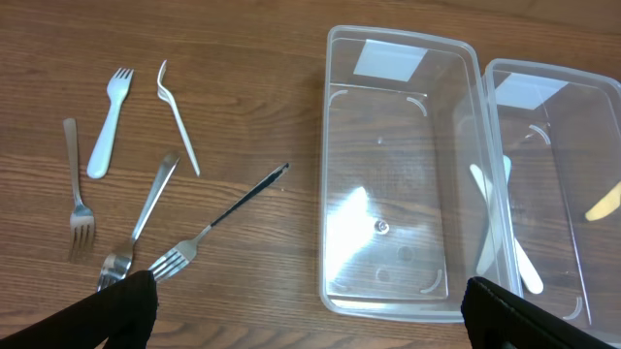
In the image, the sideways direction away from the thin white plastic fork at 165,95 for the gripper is right.
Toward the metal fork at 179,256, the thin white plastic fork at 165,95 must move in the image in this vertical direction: down.
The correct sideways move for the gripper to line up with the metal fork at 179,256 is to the left.
